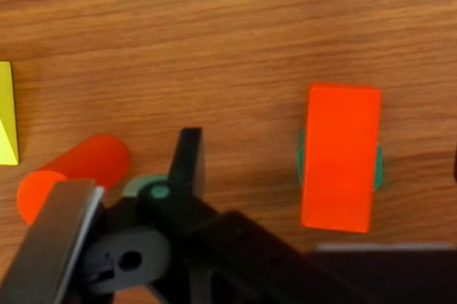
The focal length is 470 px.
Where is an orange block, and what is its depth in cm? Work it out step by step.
Position in the image: (340, 157)
Opposite edges: (334, 229), (345, 85)
Size in pixels = sqrt((345 - 334)^2 + (229 - 85)^2) = 144 px
Physical size ≈ 6.1 cm
Distance = focal length * physical size / size in pixels = 470 * 6.1 / 144 = 19.9 cm
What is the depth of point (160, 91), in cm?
25.8
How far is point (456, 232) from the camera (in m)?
0.250
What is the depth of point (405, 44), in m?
0.238
